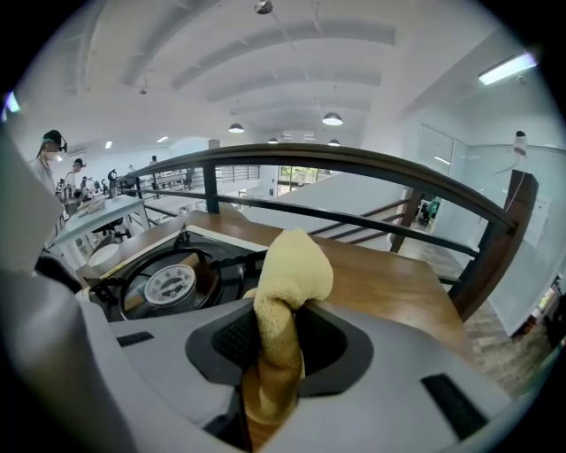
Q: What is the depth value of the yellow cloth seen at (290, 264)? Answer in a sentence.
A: The distance from the camera to the yellow cloth seen at (290, 264) is 3.8 inches.
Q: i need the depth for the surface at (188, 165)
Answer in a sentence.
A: The distance from the camera to the surface at (188, 165) is 24.3 inches.
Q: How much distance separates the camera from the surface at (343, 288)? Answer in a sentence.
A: The depth at the surface at (343, 288) is 9.4 inches.
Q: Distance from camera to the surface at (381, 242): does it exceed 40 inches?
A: yes
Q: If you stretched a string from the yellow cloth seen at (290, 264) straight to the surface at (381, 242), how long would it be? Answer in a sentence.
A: The surface at (381, 242) lies at a distance from the yellow cloth seen at (290, 264) of about 96.2 inches.
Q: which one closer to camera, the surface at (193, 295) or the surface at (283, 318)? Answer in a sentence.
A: Looking at the surface at (193, 295) and the surface at (283, 318), the camera sits closer to the surface at (283, 318).
